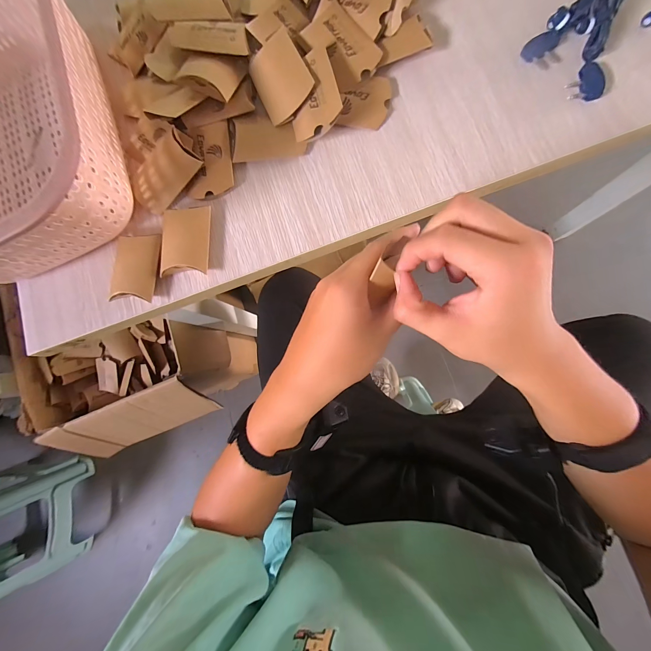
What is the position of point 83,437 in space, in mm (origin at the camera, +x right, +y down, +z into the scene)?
(-593, 274, 706)

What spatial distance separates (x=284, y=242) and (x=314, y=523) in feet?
1.168

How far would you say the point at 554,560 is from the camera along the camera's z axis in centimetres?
35.0

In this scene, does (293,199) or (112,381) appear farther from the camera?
(112,381)

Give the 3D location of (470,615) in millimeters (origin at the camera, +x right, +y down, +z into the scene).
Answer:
(119, 237, 235)

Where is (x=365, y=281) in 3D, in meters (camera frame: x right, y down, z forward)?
(0.028, -0.031, 0.199)

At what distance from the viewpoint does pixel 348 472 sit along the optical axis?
421 mm

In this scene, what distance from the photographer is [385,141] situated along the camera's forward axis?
0.305 m

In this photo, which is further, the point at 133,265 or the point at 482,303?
the point at 133,265

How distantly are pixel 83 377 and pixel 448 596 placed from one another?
0.912m

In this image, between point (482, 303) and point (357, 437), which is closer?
point (482, 303)

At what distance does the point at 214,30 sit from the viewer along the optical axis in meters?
0.304

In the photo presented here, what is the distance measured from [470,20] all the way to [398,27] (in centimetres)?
8.3

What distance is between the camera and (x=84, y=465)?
1275 millimetres

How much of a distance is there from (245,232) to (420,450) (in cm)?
38.2

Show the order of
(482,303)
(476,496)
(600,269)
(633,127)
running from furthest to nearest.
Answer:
(600,269) → (476,496) → (633,127) → (482,303)

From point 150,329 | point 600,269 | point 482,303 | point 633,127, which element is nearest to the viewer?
point 482,303

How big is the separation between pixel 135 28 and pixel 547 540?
0.805 meters

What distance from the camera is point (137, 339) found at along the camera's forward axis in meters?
0.697

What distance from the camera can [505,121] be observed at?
0.294 metres

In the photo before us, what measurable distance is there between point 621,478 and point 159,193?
1.685ft

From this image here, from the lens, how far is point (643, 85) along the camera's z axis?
27.9 cm

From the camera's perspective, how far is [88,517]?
1.208 meters
